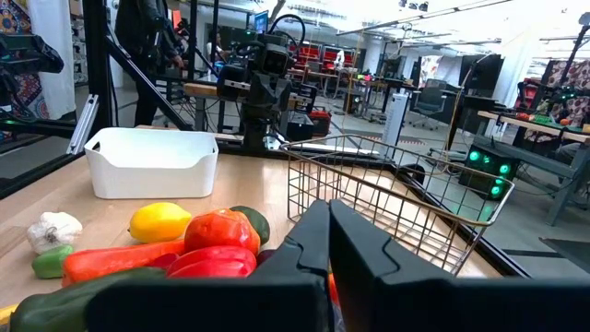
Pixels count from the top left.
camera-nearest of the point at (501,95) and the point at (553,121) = the point at (553,121)
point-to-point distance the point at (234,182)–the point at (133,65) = 369 mm
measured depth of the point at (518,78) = 3884 mm
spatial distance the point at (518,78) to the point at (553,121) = 1164 mm
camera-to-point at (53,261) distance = 301 mm
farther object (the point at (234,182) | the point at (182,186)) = the point at (234,182)
